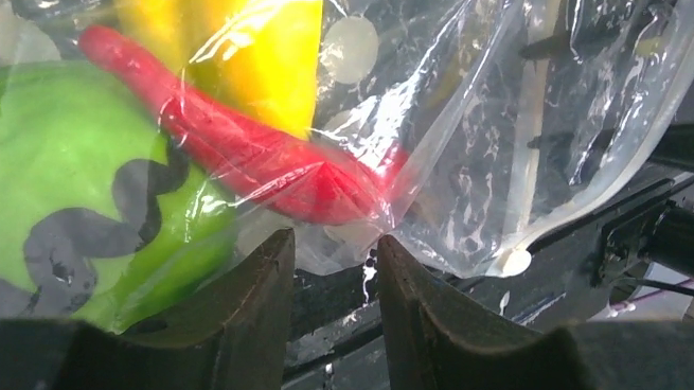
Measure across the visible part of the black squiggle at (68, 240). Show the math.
Physical size ~ 2.1 cm
Edge pixels: (50, 215), (97, 280)
Size in the image = sqrt((97 - 50)**2 + (280 - 215)**2) = 80 px
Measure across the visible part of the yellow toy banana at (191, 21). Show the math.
Physical size ~ 5.1 cm
Edge pixels: (118, 15), (319, 33)
Size in the image = sqrt((319 - 118)**2 + (33 - 15)**2) = 202 px
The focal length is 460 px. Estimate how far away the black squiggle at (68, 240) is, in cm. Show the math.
Depth = focal length * physical size / size in the image = 460 * 2.1 / 80 = 12.1 cm
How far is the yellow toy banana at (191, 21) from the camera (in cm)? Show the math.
Depth = focal length * physical size / size in the image = 460 * 5.1 / 202 = 11.6 cm
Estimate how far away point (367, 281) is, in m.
0.264
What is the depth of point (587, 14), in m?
0.158
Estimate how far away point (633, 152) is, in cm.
15.3
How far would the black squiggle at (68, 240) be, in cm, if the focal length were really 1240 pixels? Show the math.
Depth = focal length * physical size / size in the image = 1240 * 2.1 / 80 = 32.5 cm
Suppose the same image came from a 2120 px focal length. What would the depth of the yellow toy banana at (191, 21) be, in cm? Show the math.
Depth = focal length * physical size / size in the image = 2120 * 5.1 / 202 = 53.5 cm
